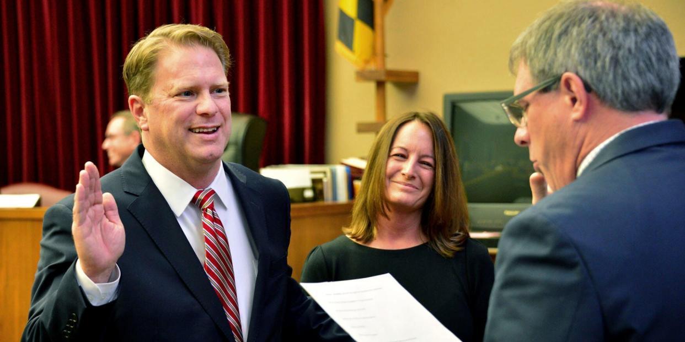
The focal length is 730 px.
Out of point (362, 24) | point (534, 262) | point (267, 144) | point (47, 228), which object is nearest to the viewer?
point (534, 262)

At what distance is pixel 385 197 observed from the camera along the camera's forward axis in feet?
7.48

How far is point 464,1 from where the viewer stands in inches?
190

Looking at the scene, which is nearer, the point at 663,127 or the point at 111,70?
the point at 663,127

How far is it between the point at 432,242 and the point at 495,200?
6.31 ft

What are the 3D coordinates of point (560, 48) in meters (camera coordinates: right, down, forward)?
(0.35, -0.20, 1.16)

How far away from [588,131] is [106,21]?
5.32 metres

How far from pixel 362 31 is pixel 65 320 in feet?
11.8

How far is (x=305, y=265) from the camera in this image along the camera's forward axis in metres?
2.22

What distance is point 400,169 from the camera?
2285mm

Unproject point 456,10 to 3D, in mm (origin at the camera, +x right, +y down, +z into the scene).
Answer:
(764, -1077, 4867)

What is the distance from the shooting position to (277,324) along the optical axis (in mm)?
1723

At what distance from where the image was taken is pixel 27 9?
5.90 metres

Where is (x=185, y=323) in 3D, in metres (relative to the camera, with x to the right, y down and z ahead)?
(-0.33, 0.32, 1.51)

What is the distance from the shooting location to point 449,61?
4918 millimetres

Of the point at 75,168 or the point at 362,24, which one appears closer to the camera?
the point at 362,24

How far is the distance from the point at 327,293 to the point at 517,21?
3308mm

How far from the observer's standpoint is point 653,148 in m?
1.13

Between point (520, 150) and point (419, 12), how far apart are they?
1.53 m

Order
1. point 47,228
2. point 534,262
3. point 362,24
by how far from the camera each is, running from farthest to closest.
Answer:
point 362,24
point 47,228
point 534,262

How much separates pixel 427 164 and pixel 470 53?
2694 mm

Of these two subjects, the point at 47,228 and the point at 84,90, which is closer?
the point at 47,228

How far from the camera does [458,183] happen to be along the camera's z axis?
2.31 meters
